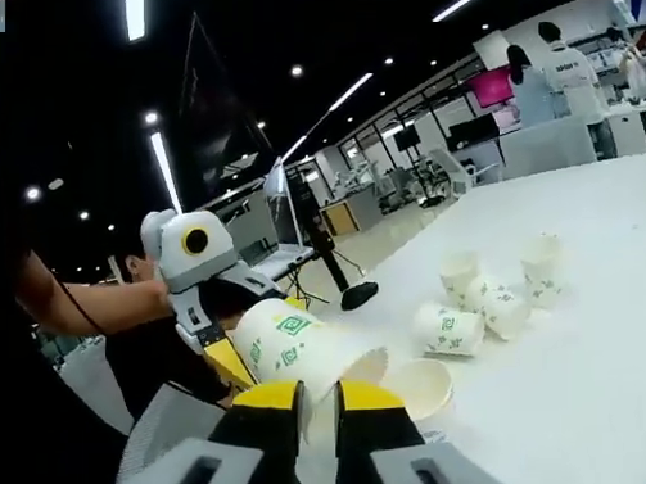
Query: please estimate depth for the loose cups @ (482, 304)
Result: It's roughly 0.31 m from the lens.
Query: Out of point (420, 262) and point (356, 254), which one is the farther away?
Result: Point (356, 254), it's more distant.
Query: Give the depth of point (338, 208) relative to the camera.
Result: Approximately 5.30 m.
